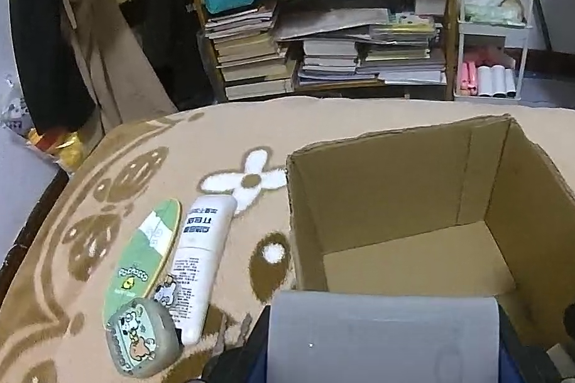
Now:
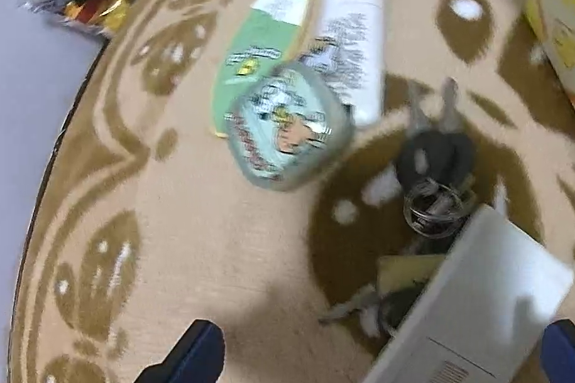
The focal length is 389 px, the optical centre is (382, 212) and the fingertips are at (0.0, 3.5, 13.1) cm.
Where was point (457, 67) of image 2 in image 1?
[254, 305]
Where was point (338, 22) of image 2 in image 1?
[181, 263]
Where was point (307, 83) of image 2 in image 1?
[148, 317]
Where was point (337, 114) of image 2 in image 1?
[166, 339]
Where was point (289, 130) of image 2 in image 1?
[136, 346]
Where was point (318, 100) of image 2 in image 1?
[153, 330]
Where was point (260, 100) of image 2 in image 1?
[124, 321]
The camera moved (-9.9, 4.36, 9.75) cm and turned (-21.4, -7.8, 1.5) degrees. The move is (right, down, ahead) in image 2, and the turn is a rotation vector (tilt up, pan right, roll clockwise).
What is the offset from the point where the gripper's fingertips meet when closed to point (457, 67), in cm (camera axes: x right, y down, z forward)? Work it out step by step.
Same point in image 1: (254, 305)
Lens distortion: too large to triangulate
Depth by eye ≈ 20.1 cm
Right of the camera ≈ 4.1 cm
Down from the camera ≈ -8.0 cm
Offset = (right, down, depth) - fingertips = (4.1, -8.0, 20.1) - (0.0, 3.5, 13.1) = (4.1, -11.5, 7.0) cm
Between the fingers? no
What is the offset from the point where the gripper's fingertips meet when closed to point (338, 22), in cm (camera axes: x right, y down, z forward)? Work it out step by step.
Same point in image 1: (181, 263)
Lens distortion: too large to triangulate
Depth by eye ≈ 20.5 cm
Right of the camera ≈ -2.6 cm
Down from the camera ≈ -11.1 cm
Offset = (right, down, depth) - fingertips = (-2.6, -11.1, 20.5) - (0.0, 3.5, 13.1) = (-2.6, -14.6, 7.4) cm
Between the fingers? no
